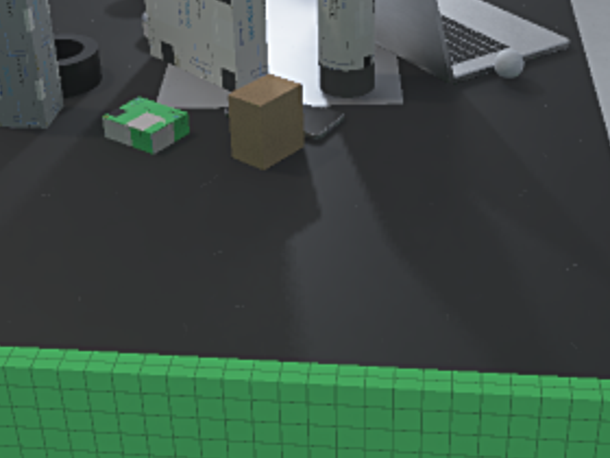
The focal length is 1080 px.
| estimated depth of the laptop @ [417, 11] | 1.41 meters |
| the surface at [356, 42] observed depth | 1.38 meters |
| the surface at [321, 81] depth from viewpoint | 1.43 meters |
| less depth (the surface at [515, 378] vs the surface at [242, 125]) | the surface at [515, 378] |
